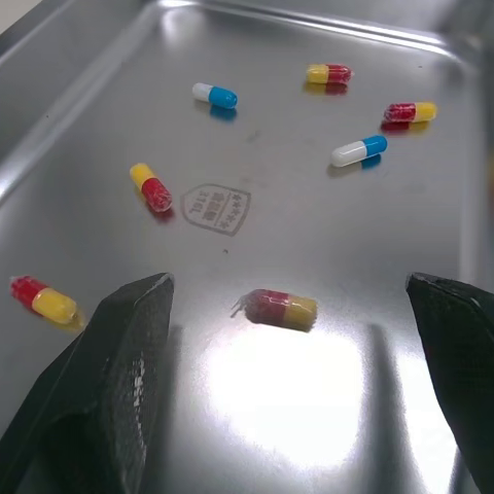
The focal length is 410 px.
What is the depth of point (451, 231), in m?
0.137
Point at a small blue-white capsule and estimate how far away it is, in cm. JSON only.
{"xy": [218, 97], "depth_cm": 16.7}
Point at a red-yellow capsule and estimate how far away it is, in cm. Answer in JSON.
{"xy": [159, 198], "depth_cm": 13.7}
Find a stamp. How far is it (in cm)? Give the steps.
Location: (216, 208)
Edge pixels: (181, 199), (246, 215)
Size in pixels = sqrt((246 - 181)^2 + (215 - 199)^2) = 67 px
True size ≈ 2.4 cm
Depth = focal length * true size / size in pixels = 410 * 2.4 / 67 = 14.7 cm
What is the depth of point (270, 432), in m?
0.101
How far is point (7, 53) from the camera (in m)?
0.155
